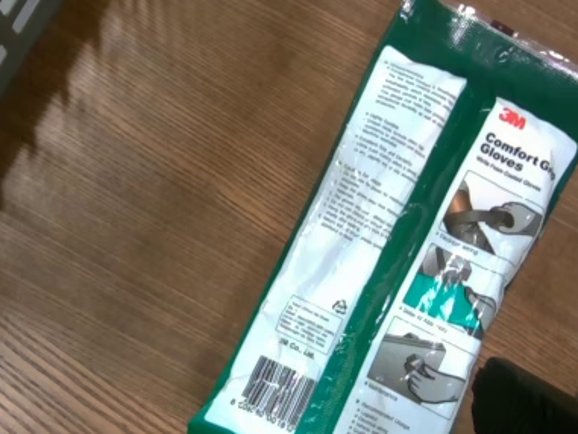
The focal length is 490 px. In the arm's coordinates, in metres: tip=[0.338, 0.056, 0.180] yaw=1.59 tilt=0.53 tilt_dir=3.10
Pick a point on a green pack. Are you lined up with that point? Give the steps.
Green pack: at (328, 411)
Spot straight below the gripper: (204, 298)
Gap right in the image ≈ 0.069 m
Gap up in the image ≈ -0.061 m
Image right, in the arm's axes = (cos(yaw), sin(yaw)) = (cos(1.59), sin(1.59)) = (-0.019, 1.000)
Image up, in the arm's axes = (-sin(yaw), cos(yaw)) = (-1.000, -0.019)
Move = gap right × image right + gap up × image up = 0.069 × (-0.019, 1.000) + (-0.061) × (-1.000, -0.019) = (0.060, 0.070) m
Goal = tip + move = (0.338, 0.056) + (0.060, 0.070) = (0.398, 0.126) m
Distance to move = √(0.060² + 0.070²) = 0.092 m
Lined up (within 0.02 m)? 0.092 ≥ 0.02, so no
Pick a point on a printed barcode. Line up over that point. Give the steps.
Printed barcode: at (278, 390)
Spot straight below the gripper: (204, 298)
Gap right in the image ≈ 0.041 m
Gap up in the image ≈ -0.049 m
Image right, in the arm's axes = (cos(yaw), sin(yaw)) = (cos(1.59), sin(1.59)) = (-0.019, 1.000)
Image up, in the arm's axes = (-sin(yaw), cos(yaw)) = (-1.000, -0.019)
Move = gap right × image right + gap up × image up = 0.041 × (-0.019, 1.000) + (-0.049) × (-1.000, -0.019) = (0.048, 0.042) m
Goal = tip + move = (0.338, 0.056) + (0.048, 0.042) = (0.386, 0.098) m
Distance to move = √(0.048² + 0.042²) = 0.064 m
Lined up to begin with (within 0.02 m)? 0.064 ≥ 0.02, so no
